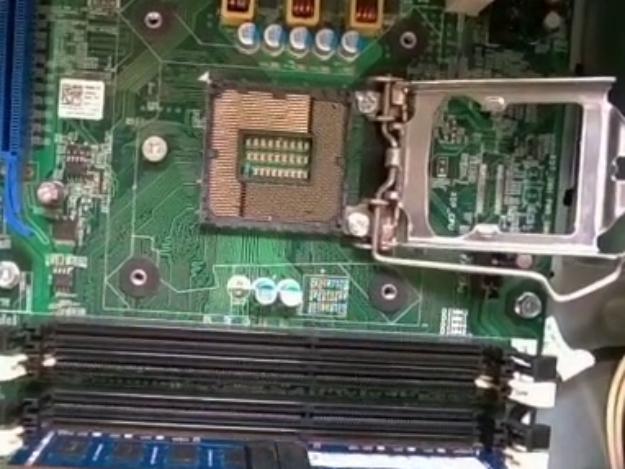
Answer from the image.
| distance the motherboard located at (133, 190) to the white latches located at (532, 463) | 138mm. |
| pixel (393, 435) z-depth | 194mm. |
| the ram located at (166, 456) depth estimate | 171mm. |
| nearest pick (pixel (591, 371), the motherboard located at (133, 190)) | The motherboard located at (133, 190). |
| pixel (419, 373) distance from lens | 196mm. |
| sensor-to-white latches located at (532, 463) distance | 188mm. |
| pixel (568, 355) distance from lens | 211mm. |
